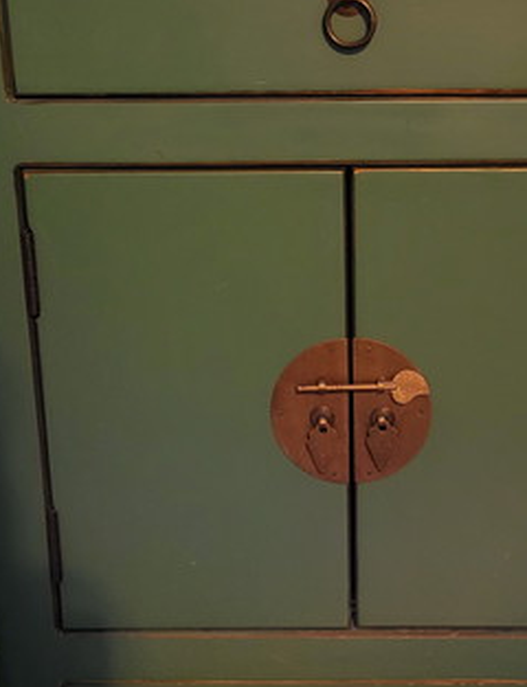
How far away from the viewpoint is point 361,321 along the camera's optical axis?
0.88 meters

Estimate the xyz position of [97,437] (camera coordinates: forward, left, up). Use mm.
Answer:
(923, 132, -75)

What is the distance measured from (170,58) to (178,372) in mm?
246

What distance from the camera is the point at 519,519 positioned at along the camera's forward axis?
0.92 metres

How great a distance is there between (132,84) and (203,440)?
0.29 metres

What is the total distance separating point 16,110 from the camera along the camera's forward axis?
835 millimetres

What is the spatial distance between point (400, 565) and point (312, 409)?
0.16 metres

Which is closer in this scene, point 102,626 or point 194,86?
point 194,86

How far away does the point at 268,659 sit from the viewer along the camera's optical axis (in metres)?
0.97

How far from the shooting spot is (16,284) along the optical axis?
883 millimetres

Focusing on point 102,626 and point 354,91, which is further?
point 102,626

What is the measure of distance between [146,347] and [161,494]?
0.13 meters

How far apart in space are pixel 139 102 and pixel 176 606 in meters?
0.42

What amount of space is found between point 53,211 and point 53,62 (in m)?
0.11

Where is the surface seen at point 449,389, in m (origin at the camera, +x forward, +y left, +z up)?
(0.89, -0.15, -0.04)

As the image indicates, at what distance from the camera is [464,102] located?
807 millimetres

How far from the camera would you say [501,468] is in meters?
0.91

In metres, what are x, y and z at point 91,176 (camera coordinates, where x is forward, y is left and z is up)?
(0.85, 0.13, 0.13)

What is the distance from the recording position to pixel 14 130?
33.1 inches

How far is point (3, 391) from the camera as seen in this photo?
2.99 feet
